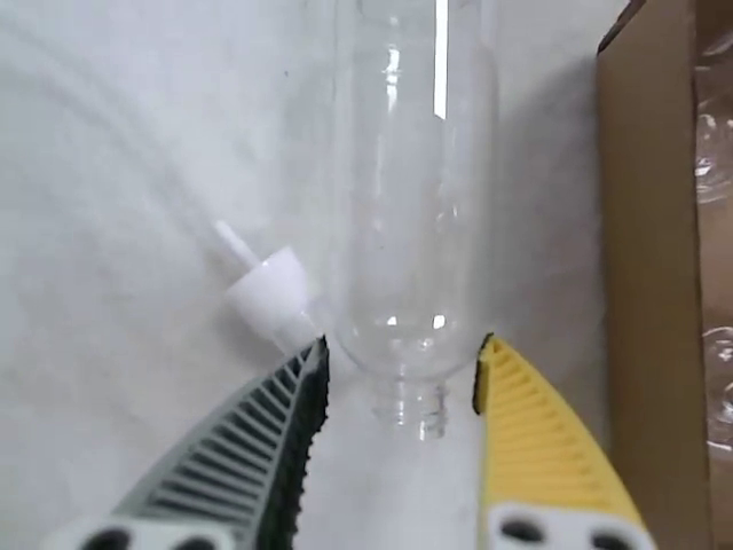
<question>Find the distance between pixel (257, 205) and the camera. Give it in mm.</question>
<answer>167</answer>
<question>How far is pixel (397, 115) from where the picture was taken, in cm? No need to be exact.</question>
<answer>16</answer>
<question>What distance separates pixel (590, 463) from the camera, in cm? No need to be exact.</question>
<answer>9</answer>
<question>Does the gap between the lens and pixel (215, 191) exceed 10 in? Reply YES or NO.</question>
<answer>NO</answer>
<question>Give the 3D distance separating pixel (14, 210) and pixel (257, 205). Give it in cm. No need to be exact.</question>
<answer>8</answer>
